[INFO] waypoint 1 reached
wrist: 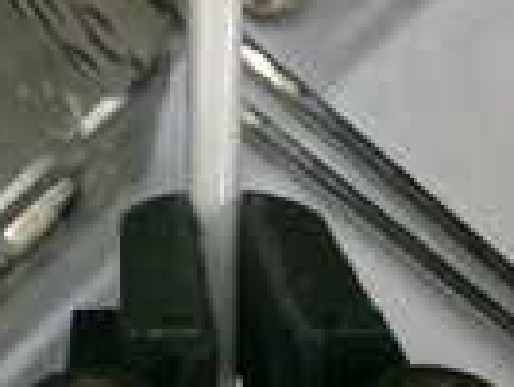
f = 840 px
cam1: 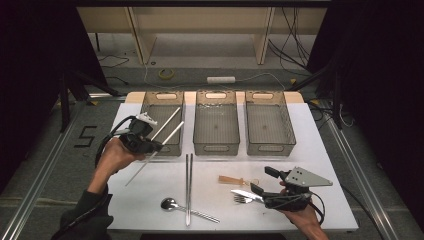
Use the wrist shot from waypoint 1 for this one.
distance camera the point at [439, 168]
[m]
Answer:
0.250m.
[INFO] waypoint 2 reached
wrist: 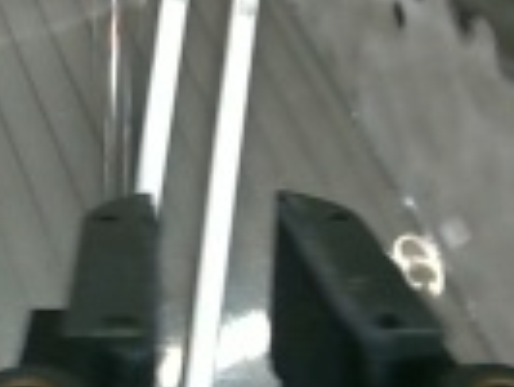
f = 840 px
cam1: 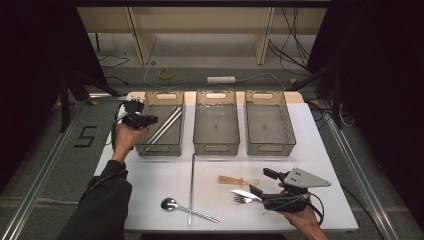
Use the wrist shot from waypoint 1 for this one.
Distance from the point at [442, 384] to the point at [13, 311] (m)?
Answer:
0.167m.
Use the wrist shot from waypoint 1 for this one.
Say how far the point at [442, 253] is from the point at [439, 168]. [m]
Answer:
0.025m.
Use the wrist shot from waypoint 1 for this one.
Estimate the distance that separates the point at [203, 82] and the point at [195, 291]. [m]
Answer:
0.024m.
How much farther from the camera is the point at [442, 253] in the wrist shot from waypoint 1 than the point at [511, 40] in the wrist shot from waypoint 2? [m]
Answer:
0.069m.
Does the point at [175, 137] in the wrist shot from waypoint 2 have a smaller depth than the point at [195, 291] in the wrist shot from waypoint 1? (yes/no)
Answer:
No.
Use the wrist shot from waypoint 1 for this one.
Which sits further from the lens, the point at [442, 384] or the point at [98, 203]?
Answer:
The point at [98, 203].
